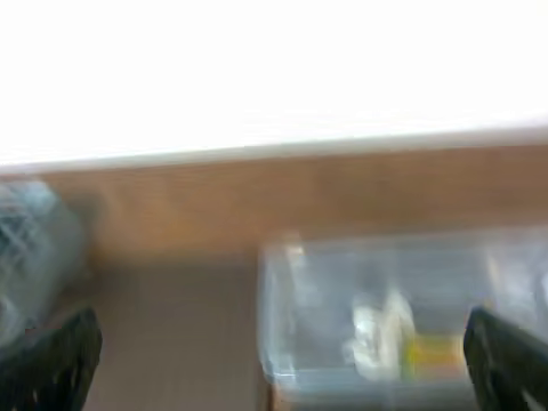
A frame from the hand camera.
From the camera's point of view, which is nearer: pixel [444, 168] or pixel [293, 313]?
Pixel [293, 313].

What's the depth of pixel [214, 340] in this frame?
43.2cm, roughly.

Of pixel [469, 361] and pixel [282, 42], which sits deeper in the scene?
That's pixel [282, 42].

